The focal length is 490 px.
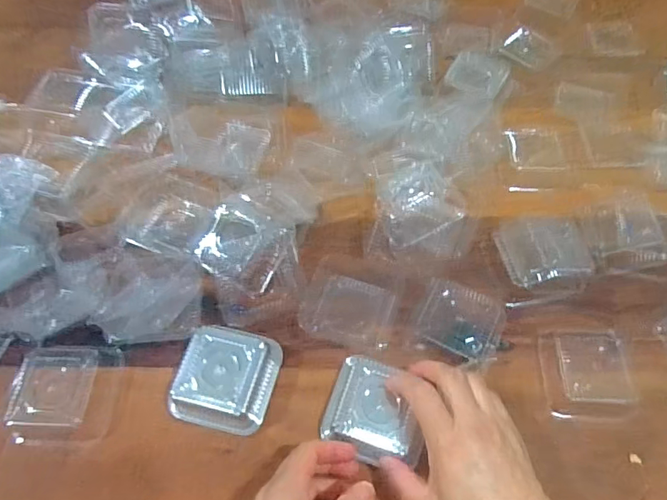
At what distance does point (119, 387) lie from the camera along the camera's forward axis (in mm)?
441

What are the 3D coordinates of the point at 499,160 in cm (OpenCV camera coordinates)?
(18.0, -9.6, 52.5)

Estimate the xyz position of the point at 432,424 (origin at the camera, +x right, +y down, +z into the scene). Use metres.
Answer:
(0.072, 0.126, 0.352)

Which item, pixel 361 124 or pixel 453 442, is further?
pixel 361 124

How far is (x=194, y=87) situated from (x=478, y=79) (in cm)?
33.0

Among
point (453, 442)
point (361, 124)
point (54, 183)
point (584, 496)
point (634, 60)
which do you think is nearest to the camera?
point (453, 442)

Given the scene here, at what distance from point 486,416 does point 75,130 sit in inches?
19.45

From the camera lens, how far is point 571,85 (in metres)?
0.592

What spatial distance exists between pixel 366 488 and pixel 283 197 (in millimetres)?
274

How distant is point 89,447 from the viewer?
42.4 cm

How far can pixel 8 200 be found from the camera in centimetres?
45.3

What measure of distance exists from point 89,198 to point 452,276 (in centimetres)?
36.3

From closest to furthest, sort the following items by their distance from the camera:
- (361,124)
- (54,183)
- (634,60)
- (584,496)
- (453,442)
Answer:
(453,442) → (584,496) → (54,183) → (361,124) → (634,60)

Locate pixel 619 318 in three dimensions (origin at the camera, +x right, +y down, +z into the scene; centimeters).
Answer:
(27.1, 6.5, 45.6)

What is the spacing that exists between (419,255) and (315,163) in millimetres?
139

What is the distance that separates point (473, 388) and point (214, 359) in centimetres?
21.3

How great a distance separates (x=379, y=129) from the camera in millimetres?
530

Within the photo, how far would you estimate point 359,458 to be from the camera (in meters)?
0.405

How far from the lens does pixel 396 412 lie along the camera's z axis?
1.308ft

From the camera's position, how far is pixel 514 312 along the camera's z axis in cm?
47.3

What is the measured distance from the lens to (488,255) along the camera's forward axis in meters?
0.491

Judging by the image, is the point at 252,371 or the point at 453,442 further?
the point at 252,371
